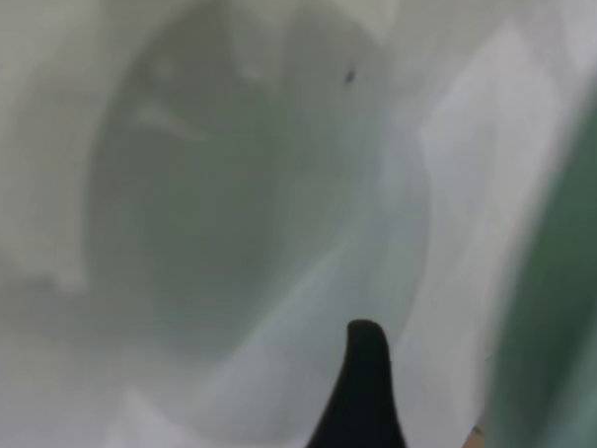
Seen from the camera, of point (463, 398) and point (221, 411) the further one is point (463, 398).
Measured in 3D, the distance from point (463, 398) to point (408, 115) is 18.1cm.
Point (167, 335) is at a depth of 22.7cm.
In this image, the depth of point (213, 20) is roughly 23.7cm.
